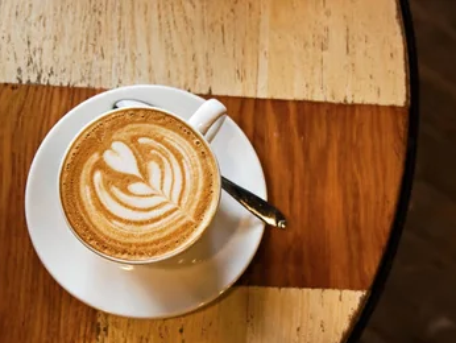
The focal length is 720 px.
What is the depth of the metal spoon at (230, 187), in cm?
56.8
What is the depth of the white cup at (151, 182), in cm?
53.7
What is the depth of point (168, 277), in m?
0.566
